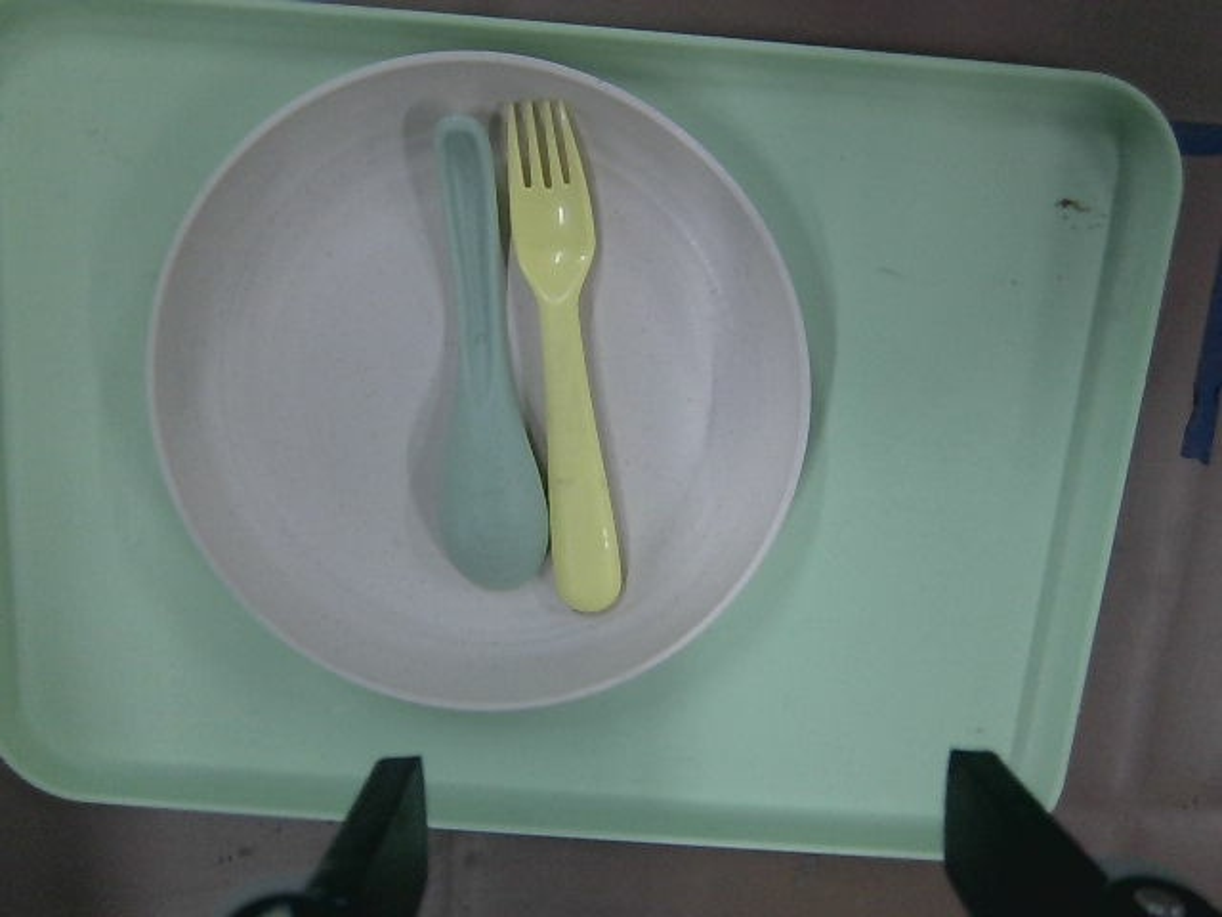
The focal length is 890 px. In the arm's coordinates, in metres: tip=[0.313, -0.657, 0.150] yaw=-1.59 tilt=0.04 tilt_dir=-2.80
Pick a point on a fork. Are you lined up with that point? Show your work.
Fork: pixel (548, 195)
Spot straight below the gripper: (647, 571)
Gap right in the image ~ -0.029 m
Gap up in the image ~ 0.122 m
Image right, in the arm's axes = (cos(yaw), sin(yaw)) = (cos(-1.59), sin(-1.59)) = (-0.019, -1.000)
Image up, in the arm's axes = (-sin(yaw), cos(yaw)) = (1.000, -0.019)
Move = gap right * image right + gap up * image up = -0.029 * (-0.019, -1.000) + 0.122 * (1.000, -0.019) = (0.123, 0.027) m
New position = tip + move = (0.313, -0.657) + (0.123, 0.027) = (0.436, -0.630) m
Length of the move = sqrt(0.123**2 + 0.027**2) = 0.126 m
Lined up (within 0.02 m)? 0.126 >= 0.02, so no
